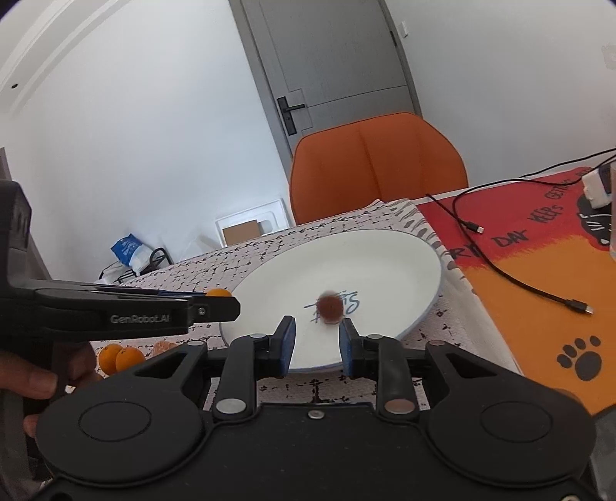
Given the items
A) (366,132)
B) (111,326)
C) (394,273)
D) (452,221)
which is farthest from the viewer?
(366,132)

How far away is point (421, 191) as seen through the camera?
29.25 inches

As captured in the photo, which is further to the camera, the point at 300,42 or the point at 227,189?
the point at 227,189

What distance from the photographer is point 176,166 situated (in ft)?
5.45

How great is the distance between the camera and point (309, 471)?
0.04 meters

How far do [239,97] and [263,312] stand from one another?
1603 millimetres

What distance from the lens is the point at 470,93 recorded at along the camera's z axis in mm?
894

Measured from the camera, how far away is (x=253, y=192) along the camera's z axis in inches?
68.28

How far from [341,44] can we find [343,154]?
1117 millimetres

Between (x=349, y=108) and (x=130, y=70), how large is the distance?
4.989 ft

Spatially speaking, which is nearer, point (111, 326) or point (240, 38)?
point (111, 326)

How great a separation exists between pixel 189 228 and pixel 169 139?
0.63 metres

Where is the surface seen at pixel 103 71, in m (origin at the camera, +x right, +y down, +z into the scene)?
(-1.538, -1.324, 1.320)

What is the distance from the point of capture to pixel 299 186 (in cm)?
70.6

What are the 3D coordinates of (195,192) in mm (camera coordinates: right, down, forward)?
(-787, -403, 1737)

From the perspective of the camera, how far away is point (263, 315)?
28.7 cm

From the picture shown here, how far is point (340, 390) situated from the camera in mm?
192

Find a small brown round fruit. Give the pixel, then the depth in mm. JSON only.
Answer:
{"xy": [330, 307], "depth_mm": 261}
